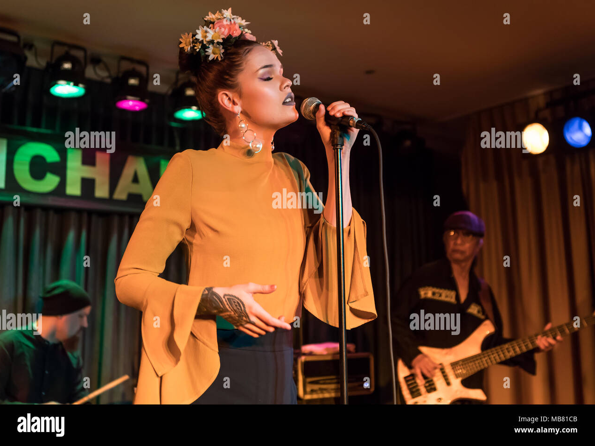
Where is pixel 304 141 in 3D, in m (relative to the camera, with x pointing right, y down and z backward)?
(0.05, -0.50, -3.24)

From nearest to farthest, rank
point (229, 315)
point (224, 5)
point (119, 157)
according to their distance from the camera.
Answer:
point (229, 315)
point (224, 5)
point (119, 157)

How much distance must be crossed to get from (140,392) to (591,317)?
2.66 m

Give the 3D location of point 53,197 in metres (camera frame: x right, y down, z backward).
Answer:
(-1.46, -0.15, -3.15)

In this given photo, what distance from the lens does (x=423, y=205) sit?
3965 millimetres

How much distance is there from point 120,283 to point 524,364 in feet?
8.67

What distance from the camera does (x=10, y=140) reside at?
3064 mm

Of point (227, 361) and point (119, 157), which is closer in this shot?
point (227, 361)

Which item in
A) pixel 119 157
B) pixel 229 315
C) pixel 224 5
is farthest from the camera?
pixel 119 157

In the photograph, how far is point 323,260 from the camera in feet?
5.05

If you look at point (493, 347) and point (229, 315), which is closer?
point (229, 315)

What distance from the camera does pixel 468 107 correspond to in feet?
12.3

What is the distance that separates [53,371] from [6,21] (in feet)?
6.30

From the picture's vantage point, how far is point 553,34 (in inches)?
119

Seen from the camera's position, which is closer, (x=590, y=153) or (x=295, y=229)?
(x=295, y=229)

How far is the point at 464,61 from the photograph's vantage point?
3215 millimetres

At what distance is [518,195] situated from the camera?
3776 mm

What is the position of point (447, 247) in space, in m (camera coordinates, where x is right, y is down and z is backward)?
(1.02, 0.17, -3.57)

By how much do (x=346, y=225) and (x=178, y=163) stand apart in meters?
0.51

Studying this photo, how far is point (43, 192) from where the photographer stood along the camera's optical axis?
3.13 metres

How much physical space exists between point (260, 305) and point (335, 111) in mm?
554

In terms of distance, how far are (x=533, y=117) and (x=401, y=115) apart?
906mm

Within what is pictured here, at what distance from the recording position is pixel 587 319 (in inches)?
119
